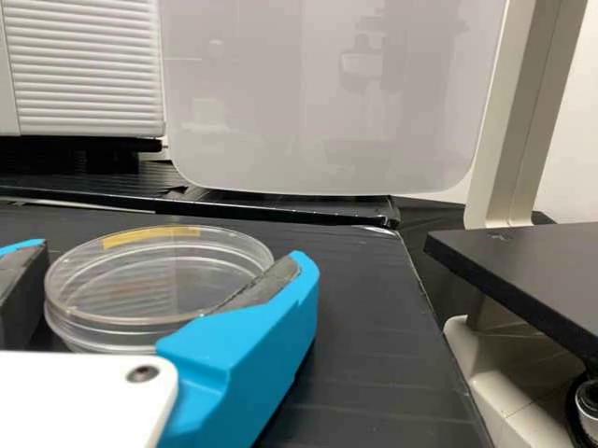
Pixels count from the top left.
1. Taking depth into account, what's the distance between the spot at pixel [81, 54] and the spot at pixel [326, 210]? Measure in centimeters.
Straight line: 28.6 cm.
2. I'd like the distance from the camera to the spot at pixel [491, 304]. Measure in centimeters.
Roughly 24.1 cm.
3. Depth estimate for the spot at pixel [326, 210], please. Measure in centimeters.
Somewhere near 37.4 cm.
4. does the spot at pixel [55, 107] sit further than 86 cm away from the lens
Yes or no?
No.
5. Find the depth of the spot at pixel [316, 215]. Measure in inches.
Roughly 14.5 in.
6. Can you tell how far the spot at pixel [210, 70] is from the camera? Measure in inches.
About 13.5 in.
